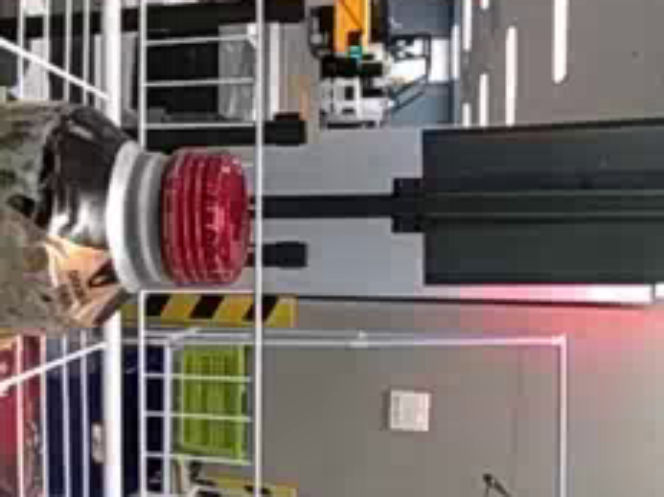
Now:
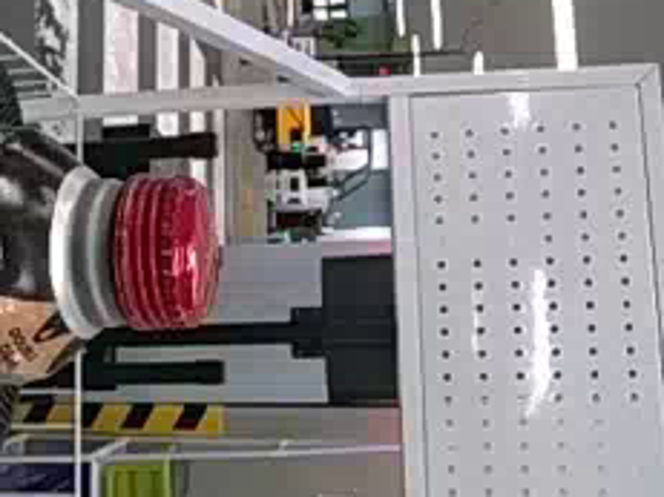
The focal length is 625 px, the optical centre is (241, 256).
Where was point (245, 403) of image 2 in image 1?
[317, 296]
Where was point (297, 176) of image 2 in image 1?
[352, 85]
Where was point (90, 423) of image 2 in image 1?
[159, 312]
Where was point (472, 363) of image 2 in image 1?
out of view
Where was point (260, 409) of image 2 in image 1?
[333, 302]
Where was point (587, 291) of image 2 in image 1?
out of view
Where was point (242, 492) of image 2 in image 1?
[313, 385]
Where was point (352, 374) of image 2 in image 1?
[454, 253]
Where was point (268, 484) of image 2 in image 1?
[340, 377]
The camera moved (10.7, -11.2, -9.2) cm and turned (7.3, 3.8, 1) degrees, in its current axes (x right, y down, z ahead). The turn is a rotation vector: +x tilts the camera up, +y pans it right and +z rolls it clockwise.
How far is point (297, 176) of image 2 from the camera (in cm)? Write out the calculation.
Same point in image 1: (352, 85)
Lens distortion: small
With the camera's turn undone = (352, 85) rotated by (-7.3, -3.8, -1) degrees = (305, 168)
Disparity in x = 305 - 297 = 8 px, too small to triangulate
Depth by eye ~ 873.2 cm
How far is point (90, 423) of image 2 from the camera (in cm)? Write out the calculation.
Same point in image 1: (159, 312)
Lens distortion: small
With the camera's turn undone = (159, 312) rotated by (-7.3, -3.8, -1) degrees = (116, 397)
Disparity in x = 116 - 90 = 26 px
Pixels from centre = 116 - 241 = -125 px
Depth = (focal length * move right - pixels from centre * move ahead) / disparity = (625 * 10.7 - (-125) * (-9.2)) / 26 = (6687.5 - 1150) / 26 = 5537.5 / 26 = 213.0 cm
